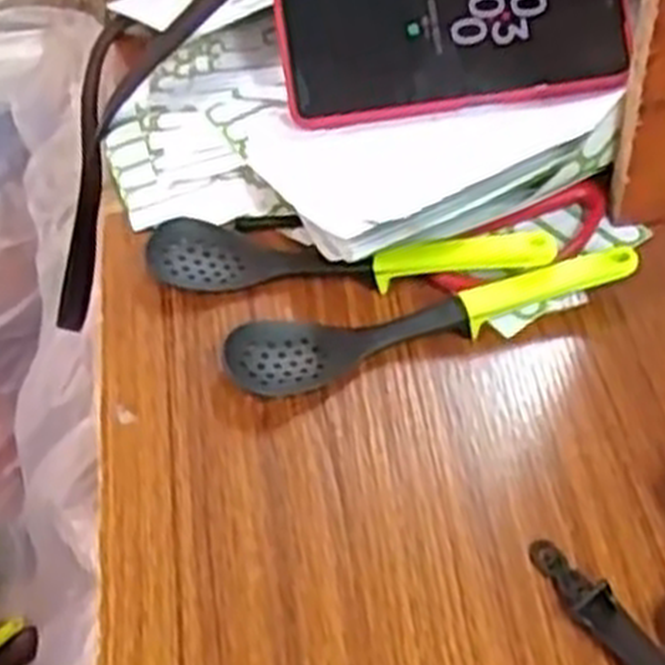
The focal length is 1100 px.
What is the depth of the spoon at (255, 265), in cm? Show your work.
Edges: (145, 257), (555, 257)
Physical size parallel to the image plane ~ 18.2 cm
Apparent size = 555 - 145 = 410 px
Depth = focal length * physical size / apparent size = 1100 * 18.2 / 410 = 48.8 cm
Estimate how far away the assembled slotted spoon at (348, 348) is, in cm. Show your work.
Edges: (221, 359), (633, 275)
Physical size parallel to the image plane ~ 17.7 cm
Apparent size = sqrt((633 - 221)**2 + (359 - 275)**2) = 420 px
Depth = focal length * physical size / apparent size = 1100 * 17.7 / 420 = 46.4 cm
